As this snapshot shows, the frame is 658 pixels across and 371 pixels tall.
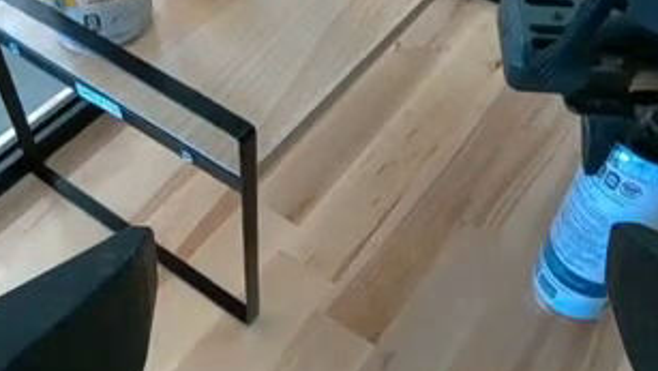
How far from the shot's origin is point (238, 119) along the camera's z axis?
0.31 meters

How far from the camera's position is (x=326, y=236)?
48.9 centimetres

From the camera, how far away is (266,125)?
1.152 ft

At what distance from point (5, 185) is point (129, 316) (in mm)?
447

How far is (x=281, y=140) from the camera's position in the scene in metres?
0.35

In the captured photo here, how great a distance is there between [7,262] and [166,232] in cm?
10.5

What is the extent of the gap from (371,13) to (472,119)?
18.9 centimetres

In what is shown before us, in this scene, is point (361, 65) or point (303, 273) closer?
point (361, 65)

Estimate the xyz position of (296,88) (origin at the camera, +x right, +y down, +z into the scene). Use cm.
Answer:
(-1.7, -5.2, 36.8)

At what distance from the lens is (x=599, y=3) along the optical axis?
0.886 ft

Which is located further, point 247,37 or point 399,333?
point 399,333

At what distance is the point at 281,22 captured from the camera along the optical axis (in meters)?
0.40

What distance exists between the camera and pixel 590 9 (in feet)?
0.91

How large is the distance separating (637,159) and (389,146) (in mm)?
228

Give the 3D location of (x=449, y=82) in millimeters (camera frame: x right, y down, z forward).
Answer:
(103, -89, 593)

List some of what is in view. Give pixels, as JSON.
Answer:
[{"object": "held can", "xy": [605, 213]}]

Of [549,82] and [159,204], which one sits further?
[159,204]

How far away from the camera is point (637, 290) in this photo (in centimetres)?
9.9
